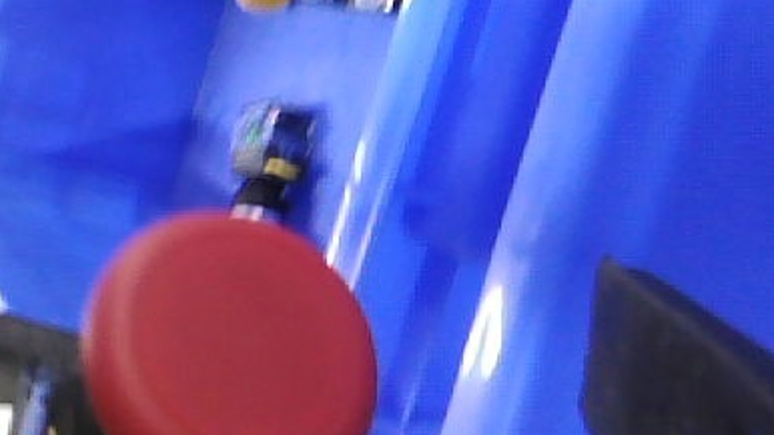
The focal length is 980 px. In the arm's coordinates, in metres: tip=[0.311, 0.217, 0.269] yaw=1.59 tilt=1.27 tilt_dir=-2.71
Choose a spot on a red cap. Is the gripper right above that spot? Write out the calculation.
Red cap: pixel (231, 361)
Spot straight below the gripper: (349, 379)
Offset right in the image ≈ -0.009 m
Offset up in the image ≈ 0.003 m
Image right, in the arm's axes = (cos(yaw), sin(yaw)) = (cos(1.59), sin(1.59)) = (-0.019, 1.000)
Image up, in the arm's axes = (-sin(yaw), cos(yaw)) = (-1.000, -0.019)
Move = offset right · image right + offset up · image up = -0.009 · (-0.019, 1.000) + 0.003 · (-1.000, -0.019) = (-0.003, -0.009) m
Goal = tip + move = (0.311, 0.217) + (-0.003, -0.009) = (0.308, 0.208) m
Length of the move = √((-0.003)² + (-0.009)²) = 0.009 m
Lined up (within 0.02 m)? 0.009 < 0.02, so yes
